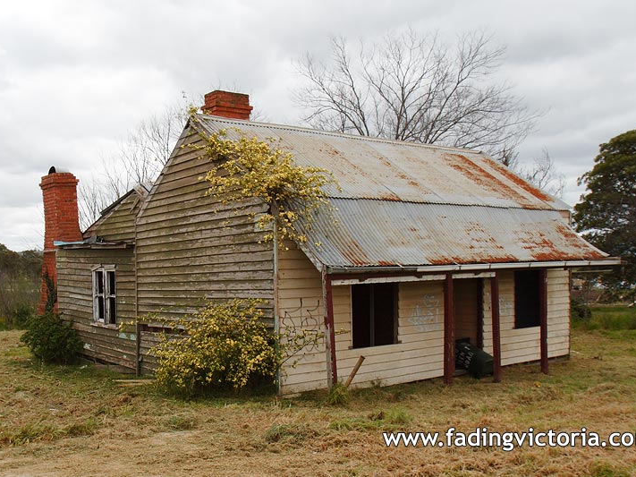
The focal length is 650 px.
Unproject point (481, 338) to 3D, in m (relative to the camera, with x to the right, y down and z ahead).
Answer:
(3.67, 2.24, 14.64)

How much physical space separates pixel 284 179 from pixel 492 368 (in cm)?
632

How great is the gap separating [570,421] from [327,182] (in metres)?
5.51

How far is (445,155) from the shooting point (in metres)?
18.1

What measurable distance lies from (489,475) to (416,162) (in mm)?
10455

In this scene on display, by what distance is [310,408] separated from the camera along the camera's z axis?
1009cm

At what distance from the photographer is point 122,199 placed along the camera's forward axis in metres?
16.3

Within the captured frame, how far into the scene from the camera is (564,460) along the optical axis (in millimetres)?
7096

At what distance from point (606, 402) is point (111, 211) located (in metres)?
12.2

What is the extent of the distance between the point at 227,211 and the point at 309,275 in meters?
2.14

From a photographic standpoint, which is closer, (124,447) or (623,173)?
(124,447)

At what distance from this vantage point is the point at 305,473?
680 centimetres

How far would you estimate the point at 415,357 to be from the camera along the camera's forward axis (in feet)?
42.2

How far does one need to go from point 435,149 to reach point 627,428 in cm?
1093

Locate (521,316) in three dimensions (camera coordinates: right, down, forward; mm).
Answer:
(4831, 1851, 15545)

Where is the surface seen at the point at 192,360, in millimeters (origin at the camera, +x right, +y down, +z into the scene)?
(-2077, 2017, 10848)

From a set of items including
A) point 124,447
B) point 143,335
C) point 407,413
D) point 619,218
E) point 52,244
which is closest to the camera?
point 124,447

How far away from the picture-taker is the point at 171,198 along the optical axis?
14155 millimetres

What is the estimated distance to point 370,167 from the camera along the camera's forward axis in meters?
14.4

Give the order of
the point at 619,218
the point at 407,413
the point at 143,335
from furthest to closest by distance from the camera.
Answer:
the point at 619,218 > the point at 143,335 > the point at 407,413

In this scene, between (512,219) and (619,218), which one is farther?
(619,218)

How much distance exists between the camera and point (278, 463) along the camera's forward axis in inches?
283

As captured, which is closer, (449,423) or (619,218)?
(449,423)
